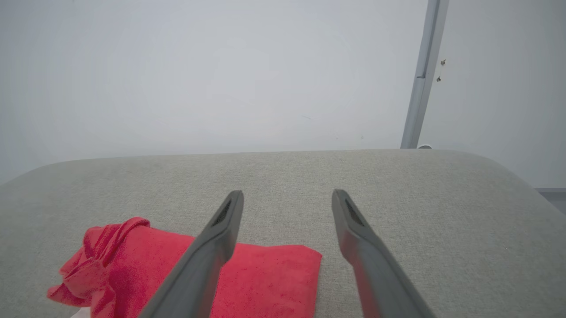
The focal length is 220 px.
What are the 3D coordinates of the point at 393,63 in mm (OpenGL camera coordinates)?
(254, 219, -500)

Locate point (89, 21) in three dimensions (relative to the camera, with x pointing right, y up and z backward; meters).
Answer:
(-0.475, 0.336, -0.510)

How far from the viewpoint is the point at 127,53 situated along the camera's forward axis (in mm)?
544

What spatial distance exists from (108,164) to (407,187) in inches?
23.67

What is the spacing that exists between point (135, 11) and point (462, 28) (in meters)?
0.74

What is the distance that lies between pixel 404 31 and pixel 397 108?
0.17 metres

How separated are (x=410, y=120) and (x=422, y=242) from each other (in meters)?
0.44

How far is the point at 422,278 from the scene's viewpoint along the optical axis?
0.20 meters

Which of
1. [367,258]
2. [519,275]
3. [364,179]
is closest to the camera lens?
[367,258]

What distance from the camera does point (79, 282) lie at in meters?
0.16

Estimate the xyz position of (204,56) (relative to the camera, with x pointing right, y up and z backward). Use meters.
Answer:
(-0.192, 0.250, -0.532)

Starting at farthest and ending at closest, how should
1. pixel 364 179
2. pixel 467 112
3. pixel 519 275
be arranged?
pixel 467 112 → pixel 364 179 → pixel 519 275

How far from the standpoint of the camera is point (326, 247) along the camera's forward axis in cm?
23.2

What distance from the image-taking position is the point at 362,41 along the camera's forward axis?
0.48 metres

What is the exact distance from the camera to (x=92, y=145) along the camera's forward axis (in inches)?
27.63

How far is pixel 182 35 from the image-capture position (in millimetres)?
511

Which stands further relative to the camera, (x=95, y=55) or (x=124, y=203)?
(x=95, y=55)

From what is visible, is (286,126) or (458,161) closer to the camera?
(458,161)

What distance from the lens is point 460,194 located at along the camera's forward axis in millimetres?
285

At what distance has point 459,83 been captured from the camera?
531mm

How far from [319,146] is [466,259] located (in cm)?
44.0

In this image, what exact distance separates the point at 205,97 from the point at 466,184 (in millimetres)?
579

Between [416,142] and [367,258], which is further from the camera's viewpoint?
[416,142]
